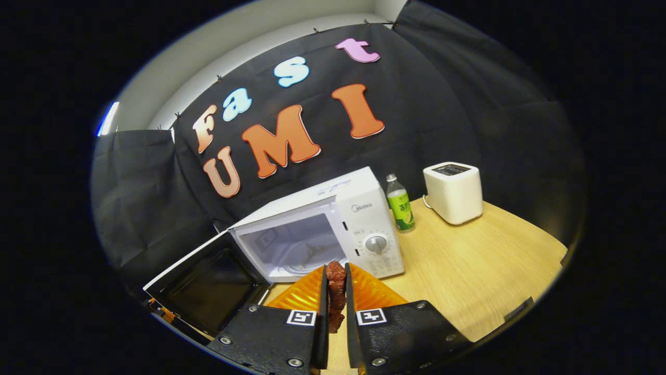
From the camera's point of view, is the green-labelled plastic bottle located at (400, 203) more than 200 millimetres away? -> yes
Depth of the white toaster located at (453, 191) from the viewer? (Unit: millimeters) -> 354 millimetres
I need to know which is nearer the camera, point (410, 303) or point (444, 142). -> point (410, 303)
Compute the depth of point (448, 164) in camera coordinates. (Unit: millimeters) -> 481 millimetres
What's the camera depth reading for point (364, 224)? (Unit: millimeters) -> 291 millimetres
